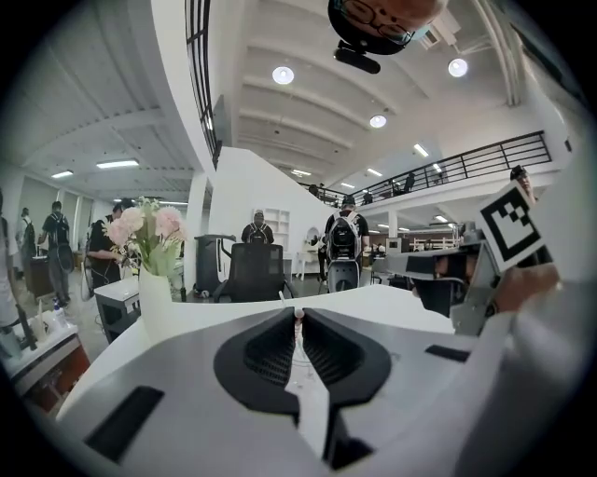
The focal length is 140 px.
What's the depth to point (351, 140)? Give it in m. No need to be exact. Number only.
6.3

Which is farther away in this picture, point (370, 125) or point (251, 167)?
point (370, 125)

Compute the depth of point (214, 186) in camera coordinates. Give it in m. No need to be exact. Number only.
3.4

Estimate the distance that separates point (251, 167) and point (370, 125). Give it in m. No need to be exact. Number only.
5.8

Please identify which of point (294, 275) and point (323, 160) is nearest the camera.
point (294, 275)

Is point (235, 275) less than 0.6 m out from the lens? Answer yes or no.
no

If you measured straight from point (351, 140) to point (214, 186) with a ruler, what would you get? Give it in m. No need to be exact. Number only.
6.9

